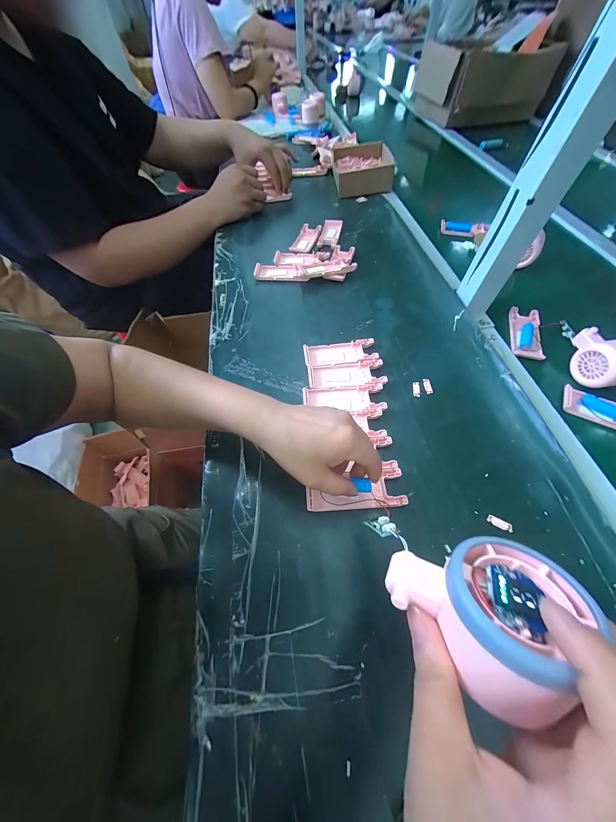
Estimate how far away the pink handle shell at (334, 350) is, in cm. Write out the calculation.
Edge pixels: (303, 352), (373, 345)
Physical size ≈ 10.3 cm
Apparent size = √((373 - 303)² + (352 - 345)²) = 70 px
Focal length ≈ 260 px
Depth = focal length · physical size / apparent size = 260 · 10.3 / 70 = 38.3 cm
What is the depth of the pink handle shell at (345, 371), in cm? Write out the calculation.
Edge pixels: (307, 373), (382, 364)
Physical size ≈ 10.5 cm
Apparent size = √((382 - 307)² + (373 - 364)²) = 76 px
Depth = focal length · physical size / apparent size = 260 · 10.5 / 76 = 35.9 cm
